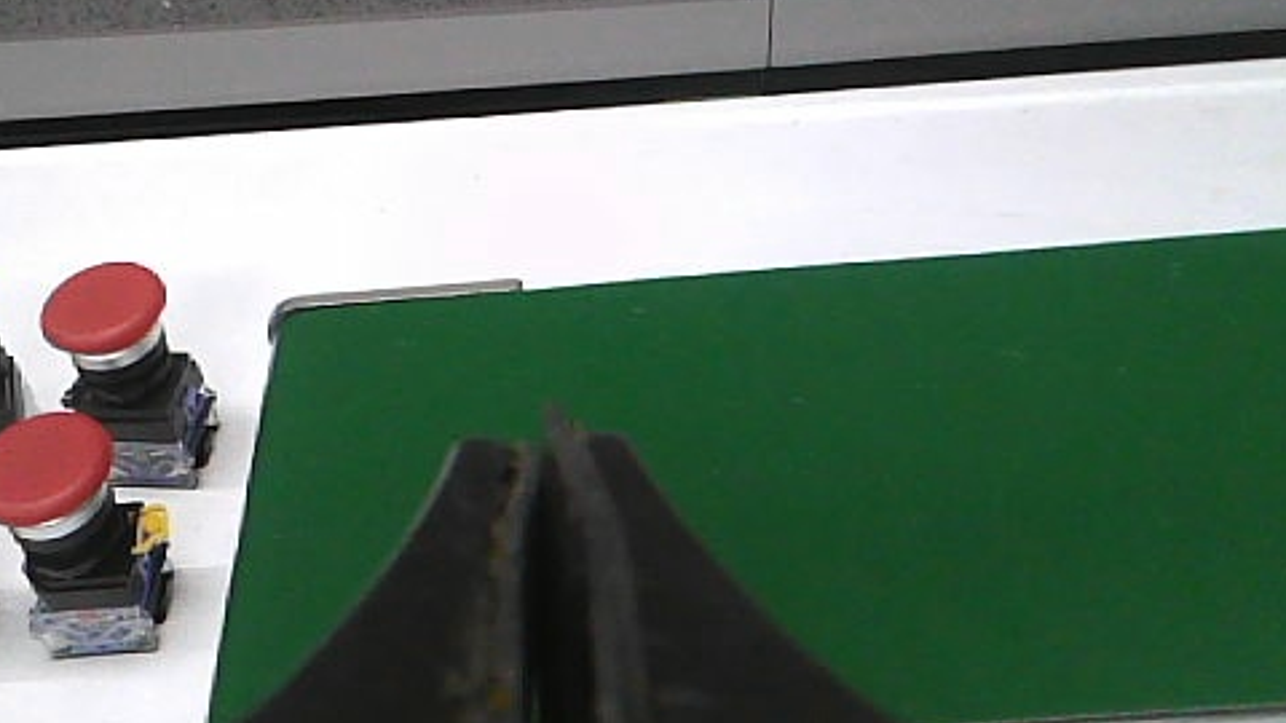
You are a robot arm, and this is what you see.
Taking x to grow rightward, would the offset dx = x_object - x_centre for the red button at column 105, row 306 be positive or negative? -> negative
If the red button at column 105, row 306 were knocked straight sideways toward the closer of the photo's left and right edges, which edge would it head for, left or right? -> left
